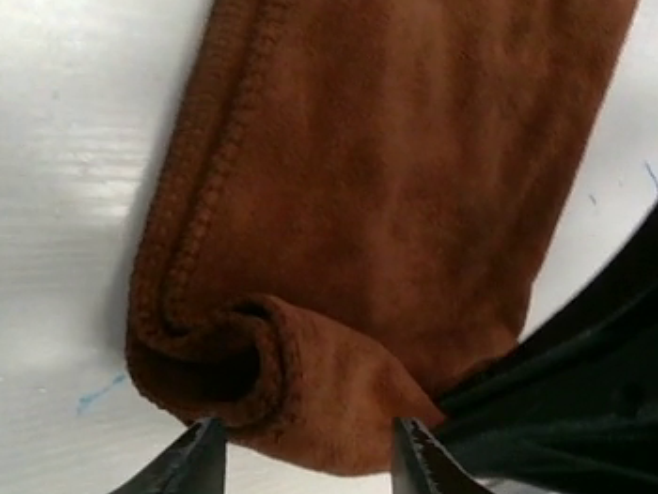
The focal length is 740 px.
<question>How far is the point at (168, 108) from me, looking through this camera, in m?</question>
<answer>0.192</answer>
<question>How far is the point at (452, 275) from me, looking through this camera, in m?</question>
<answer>0.249</answer>
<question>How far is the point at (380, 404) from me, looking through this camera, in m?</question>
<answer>0.200</answer>
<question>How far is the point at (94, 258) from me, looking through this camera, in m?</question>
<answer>0.191</answer>
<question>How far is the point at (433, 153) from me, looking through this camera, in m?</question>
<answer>0.231</answer>
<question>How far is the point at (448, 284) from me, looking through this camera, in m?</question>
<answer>0.249</answer>
